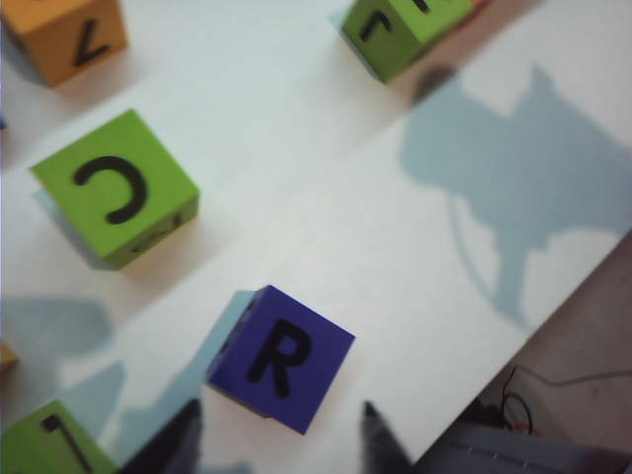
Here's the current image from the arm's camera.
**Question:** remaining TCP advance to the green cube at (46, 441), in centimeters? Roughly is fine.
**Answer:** 5

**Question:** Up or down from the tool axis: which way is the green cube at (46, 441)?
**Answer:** down

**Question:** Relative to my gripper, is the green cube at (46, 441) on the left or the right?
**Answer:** left

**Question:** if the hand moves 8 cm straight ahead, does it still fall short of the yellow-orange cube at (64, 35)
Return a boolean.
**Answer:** true

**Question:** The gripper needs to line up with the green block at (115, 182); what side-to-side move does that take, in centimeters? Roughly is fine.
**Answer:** 8 left

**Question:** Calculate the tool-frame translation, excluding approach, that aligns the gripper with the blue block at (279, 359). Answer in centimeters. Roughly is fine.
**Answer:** 1 left and 7 down

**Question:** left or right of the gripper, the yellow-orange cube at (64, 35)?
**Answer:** left

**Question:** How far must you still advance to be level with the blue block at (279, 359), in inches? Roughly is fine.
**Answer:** 3

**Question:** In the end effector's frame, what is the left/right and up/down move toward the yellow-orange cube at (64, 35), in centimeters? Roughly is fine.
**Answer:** 12 left and 6 up

